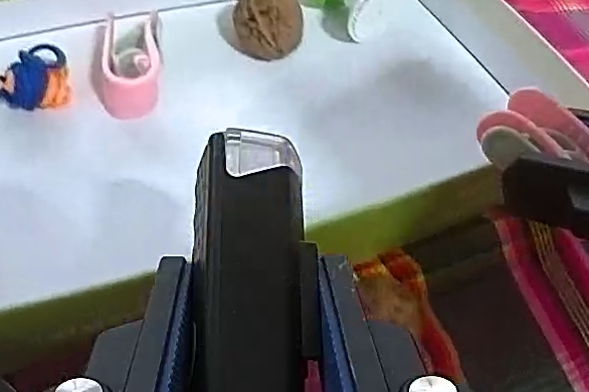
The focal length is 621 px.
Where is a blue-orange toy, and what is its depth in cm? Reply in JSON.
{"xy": [33, 82], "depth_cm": 20.9}
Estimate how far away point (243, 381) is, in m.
0.094
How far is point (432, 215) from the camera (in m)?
0.190
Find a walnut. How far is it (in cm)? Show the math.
Position in the image: (267, 24)
Opposite edges: (225, 25), (303, 18)
Size in pixels = √((303 - 225)² + (25 - 18)²) = 78 px
Real size ≈ 3.2 cm
Distance = focal length · real size / size in pixels = 621 · 3.2 / 78 = 25.5 cm
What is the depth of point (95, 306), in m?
0.142
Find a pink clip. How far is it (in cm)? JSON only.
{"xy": [129, 67], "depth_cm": 22.7}
